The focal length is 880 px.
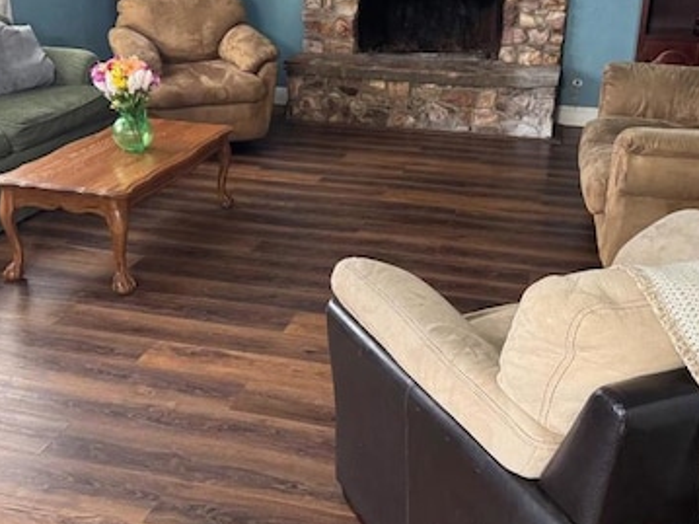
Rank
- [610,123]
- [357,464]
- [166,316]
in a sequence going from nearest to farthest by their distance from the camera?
[357,464] < [166,316] < [610,123]

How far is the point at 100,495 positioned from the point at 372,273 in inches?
38.4

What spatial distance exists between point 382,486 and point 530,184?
127 inches

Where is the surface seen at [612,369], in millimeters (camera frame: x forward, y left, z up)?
(1250, -370, -150)

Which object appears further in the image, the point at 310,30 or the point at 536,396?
the point at 310,30

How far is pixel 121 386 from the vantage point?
2721 mm

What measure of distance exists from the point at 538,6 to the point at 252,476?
4.39 m

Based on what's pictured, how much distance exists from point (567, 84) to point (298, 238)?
291cm

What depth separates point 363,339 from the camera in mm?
1780

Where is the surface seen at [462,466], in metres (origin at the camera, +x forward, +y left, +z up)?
(1.52, -0.19, -0.35)

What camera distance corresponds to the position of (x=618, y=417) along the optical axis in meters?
1.19

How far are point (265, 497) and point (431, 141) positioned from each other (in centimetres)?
373

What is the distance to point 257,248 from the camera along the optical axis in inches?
151

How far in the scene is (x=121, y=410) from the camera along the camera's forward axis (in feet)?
8.52

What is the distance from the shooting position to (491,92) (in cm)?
572

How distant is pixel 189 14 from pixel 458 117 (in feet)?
6.14

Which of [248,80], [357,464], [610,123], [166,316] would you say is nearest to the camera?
[357,464]

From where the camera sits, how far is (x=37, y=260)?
3.65 meters

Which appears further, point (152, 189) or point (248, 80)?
point (248, 80)

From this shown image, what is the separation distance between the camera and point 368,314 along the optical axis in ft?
5.75

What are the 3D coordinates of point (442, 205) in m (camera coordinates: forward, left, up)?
(4.46, -0.47, 0.29)

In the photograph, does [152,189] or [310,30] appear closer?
[152,189]

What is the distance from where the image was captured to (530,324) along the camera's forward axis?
4.39 feet
